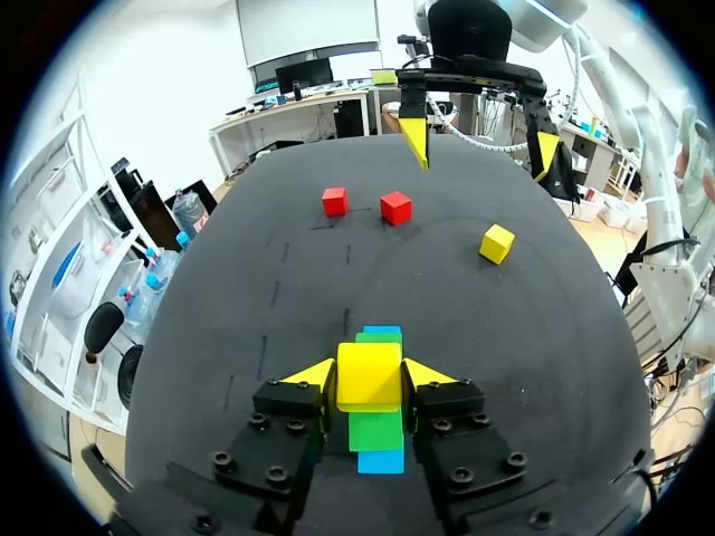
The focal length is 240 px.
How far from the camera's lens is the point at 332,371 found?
0.323 feet

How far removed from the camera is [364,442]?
0.106 metres

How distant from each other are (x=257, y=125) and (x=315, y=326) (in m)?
3.371

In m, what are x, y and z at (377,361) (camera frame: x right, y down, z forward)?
(0.004, 0.041, 0.105)

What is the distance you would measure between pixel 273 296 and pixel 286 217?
0.500 ft

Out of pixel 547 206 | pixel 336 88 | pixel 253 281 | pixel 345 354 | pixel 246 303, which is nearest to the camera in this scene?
pixel 345 354

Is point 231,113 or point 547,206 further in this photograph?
point 231,113

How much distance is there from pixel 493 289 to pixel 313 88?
2.894 meters

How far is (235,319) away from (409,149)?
1.620ft

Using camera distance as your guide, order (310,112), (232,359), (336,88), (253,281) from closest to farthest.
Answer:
1. (232,359)
2. (253,281)
3. (336,88)
4. (310,112)

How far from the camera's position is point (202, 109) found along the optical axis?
5.266 feet

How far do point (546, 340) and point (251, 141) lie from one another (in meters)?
3.582

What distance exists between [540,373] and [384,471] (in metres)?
0.164

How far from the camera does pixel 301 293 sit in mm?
252

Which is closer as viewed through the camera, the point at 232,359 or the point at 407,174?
the point at 232,359

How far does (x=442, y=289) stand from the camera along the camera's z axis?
9.38 inches

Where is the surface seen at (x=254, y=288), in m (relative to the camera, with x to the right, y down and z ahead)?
(-0.138, 0.019, 0.263)

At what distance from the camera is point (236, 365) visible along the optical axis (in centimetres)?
19.9

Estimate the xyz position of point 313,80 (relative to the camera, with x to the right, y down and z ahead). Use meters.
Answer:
(-0.624, -2.197, 1.969)

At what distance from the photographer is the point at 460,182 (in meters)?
0.377

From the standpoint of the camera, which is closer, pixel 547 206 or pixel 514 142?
pixel 547 206

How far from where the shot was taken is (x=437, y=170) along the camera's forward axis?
40.9 cm

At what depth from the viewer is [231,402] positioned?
17.4 centimetres
